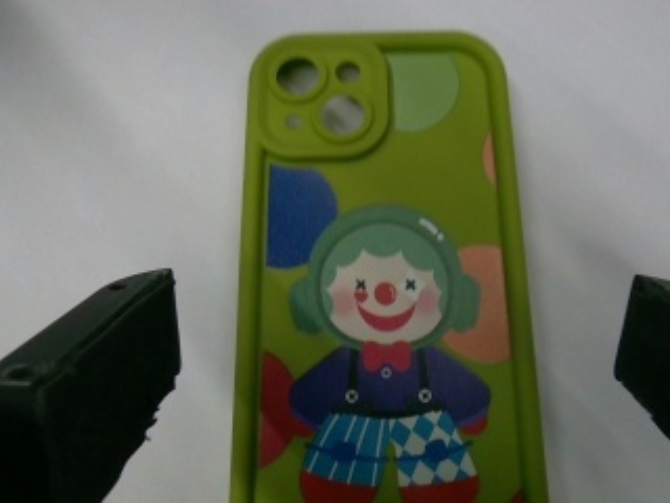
Query: Has the point at 614,476 got more than 20cm of space between it and the camera?
Result: nope
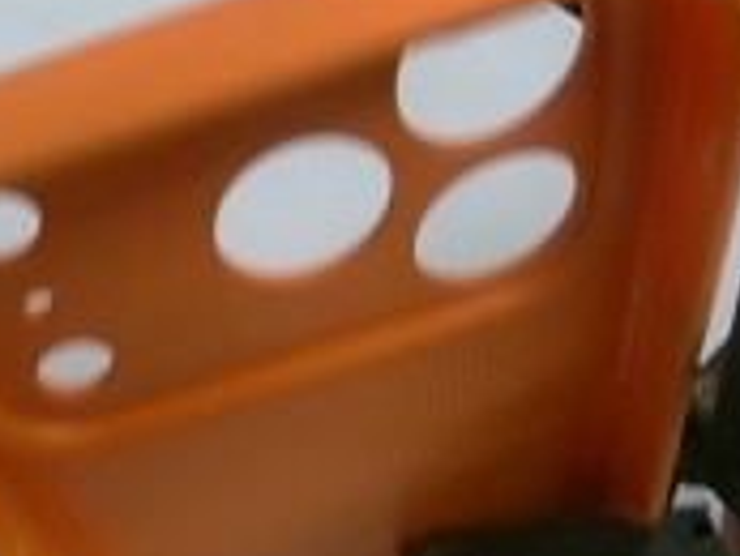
Query: Has the point at 280,126 got more than 5cm of space between it and the camera?
Result: yep
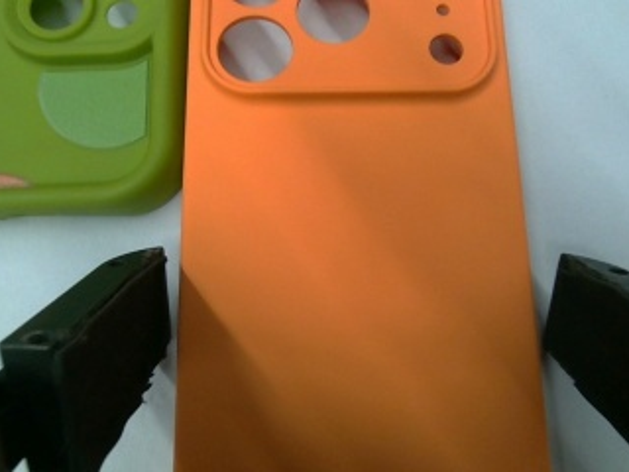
Query: Has the point at 50,89 got more than 4cm of space between it and the camera?
Result: yep
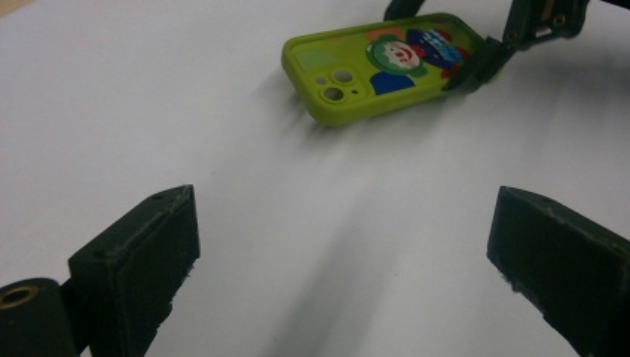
Query: Has the point at 514,39 got more than 30cm of space between it and the camera?
Result: nope
